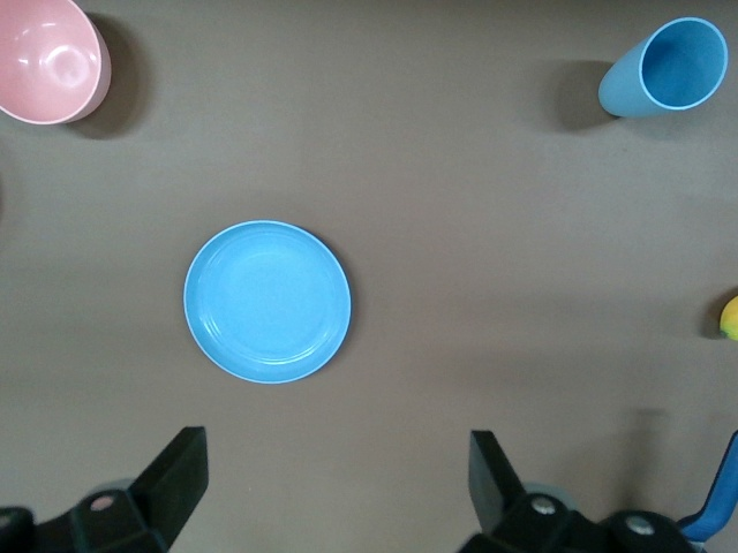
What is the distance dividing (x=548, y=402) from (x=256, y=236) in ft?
1.372

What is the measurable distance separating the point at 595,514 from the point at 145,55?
0.803m

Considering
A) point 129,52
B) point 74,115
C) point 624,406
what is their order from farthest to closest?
1. point 624,406
2. point 129,52
3. point 74,115

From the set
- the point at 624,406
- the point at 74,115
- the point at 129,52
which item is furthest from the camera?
the point at 624,406

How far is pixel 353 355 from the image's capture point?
560mm

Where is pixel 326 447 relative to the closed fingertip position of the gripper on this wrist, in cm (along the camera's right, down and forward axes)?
(-4.8, 16.2, 41.9)

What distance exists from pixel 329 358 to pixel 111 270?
290 mm

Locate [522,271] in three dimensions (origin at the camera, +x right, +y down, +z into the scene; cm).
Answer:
(18.2, -0.8, 53.6)

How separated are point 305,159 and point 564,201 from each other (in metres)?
0.307

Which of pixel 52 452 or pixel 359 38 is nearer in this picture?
pixel 359 38

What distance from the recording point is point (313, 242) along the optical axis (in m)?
0.524

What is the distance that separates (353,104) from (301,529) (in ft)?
1.826

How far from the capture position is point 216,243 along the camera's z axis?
0.521 metres

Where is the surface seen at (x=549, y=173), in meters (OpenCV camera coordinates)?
(0.206, -0.122, 0.515)

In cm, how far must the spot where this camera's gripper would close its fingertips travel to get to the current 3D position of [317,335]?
39.1

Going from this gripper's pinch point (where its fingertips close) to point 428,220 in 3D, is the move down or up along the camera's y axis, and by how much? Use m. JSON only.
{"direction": "up", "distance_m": 0.128}

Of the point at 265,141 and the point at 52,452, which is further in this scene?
the point at 52,452

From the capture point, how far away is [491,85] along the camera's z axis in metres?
0.499

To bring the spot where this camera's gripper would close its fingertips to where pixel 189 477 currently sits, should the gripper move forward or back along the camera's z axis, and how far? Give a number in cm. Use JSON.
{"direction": "back", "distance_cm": 2.9}

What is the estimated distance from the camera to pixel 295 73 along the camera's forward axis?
500mm

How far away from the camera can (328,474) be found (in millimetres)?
590

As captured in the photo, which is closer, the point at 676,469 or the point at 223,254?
the point at 223,254

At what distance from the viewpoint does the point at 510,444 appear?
0.578 meters

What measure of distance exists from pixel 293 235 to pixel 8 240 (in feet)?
1.157

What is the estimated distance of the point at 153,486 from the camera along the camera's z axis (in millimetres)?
114

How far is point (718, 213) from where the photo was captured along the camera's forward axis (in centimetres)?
52.0

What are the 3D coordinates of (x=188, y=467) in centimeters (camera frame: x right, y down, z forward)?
(-5.6, 5.8, 13.5)
